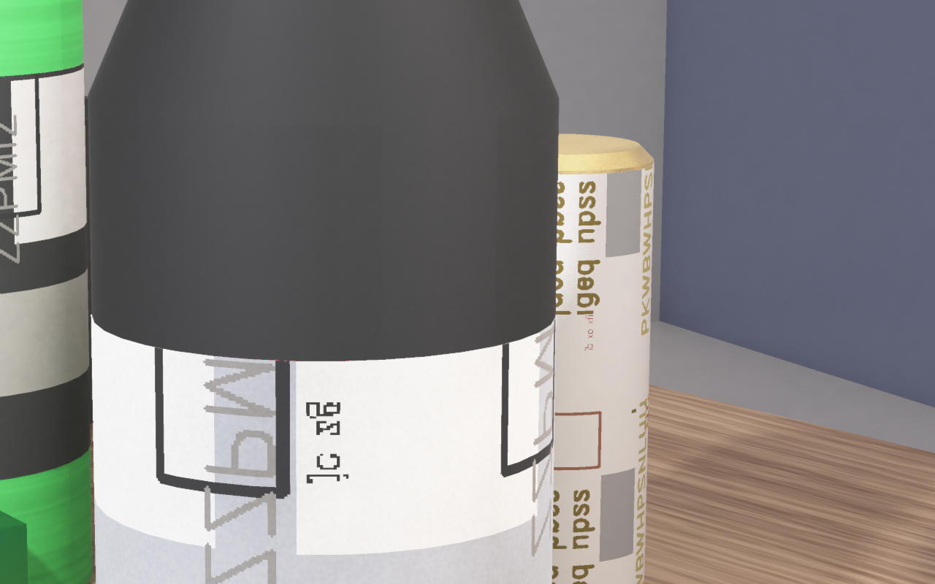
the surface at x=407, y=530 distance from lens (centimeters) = 40
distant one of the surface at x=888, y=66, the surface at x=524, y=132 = surface at x=888, y=66
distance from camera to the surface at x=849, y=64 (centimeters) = 442
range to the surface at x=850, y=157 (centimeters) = 443
